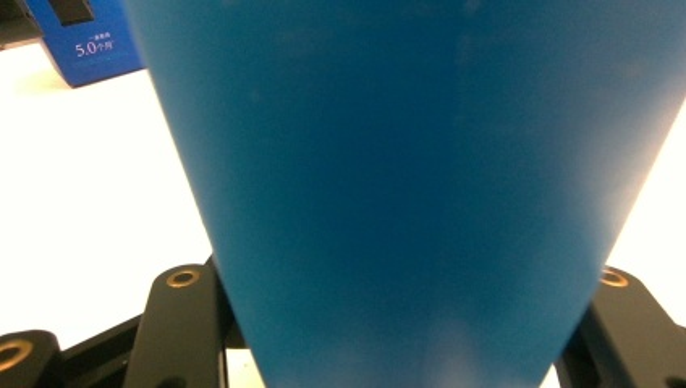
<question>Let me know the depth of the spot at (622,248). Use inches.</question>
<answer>Approx. 6.2 in.</answer>
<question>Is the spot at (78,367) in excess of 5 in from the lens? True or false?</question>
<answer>False.</answer>
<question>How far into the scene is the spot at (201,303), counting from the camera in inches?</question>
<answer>Approx. 2.8 in.</answer>
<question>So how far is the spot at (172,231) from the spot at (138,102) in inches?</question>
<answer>Approx. 7.4 in.</answer>
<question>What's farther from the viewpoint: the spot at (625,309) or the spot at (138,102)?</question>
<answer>The spot at (138,102).</answer>
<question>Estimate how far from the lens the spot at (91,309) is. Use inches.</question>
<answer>Approx. 5.8 in.</answer>
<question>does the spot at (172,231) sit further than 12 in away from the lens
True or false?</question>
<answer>False.</answer>
